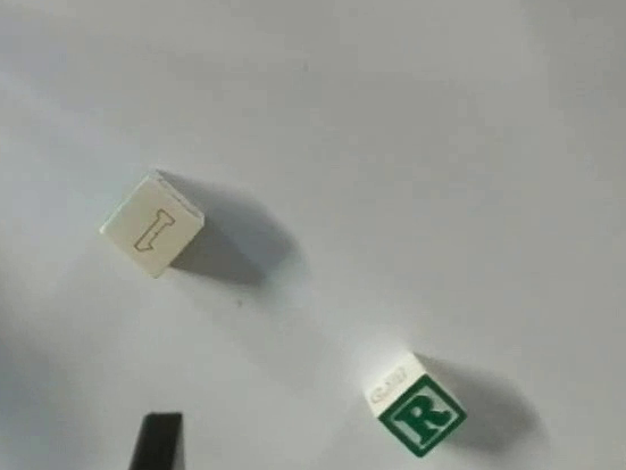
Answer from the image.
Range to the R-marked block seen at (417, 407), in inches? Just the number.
14.5
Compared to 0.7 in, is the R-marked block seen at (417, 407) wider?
yes
